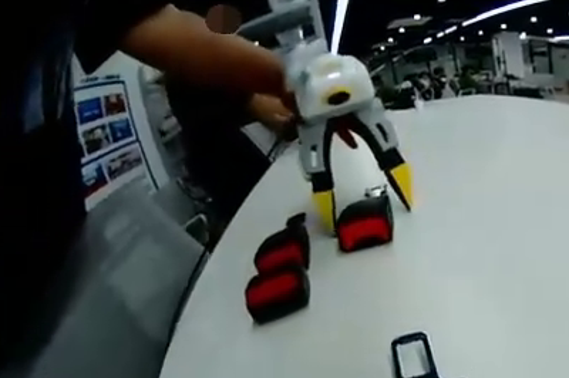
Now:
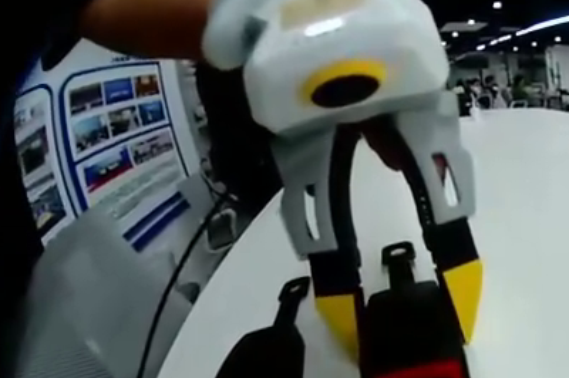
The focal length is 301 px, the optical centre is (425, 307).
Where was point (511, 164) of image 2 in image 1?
[441, 138]
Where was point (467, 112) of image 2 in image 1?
[408, 105]
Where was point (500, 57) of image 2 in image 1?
[447, 48]
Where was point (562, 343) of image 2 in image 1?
[456, 212]
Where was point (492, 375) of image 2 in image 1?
[415, 227]
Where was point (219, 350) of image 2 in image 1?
[244, 261]
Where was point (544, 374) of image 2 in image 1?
[443, 223]
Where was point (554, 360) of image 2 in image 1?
[450, 218]
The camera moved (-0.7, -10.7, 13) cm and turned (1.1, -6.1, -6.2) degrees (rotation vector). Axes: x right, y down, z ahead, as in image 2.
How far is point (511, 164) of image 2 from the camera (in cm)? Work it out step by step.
Same point in image 1: (441, 138)
Lens distortion: too large to triangulate
Estimated depth ≈ 43.9 cm
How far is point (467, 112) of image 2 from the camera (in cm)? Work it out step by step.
Same point in image 1: (408, 105)
Lens distortion: too large to triangulate
Estimated depth ≈ 108.2 cm
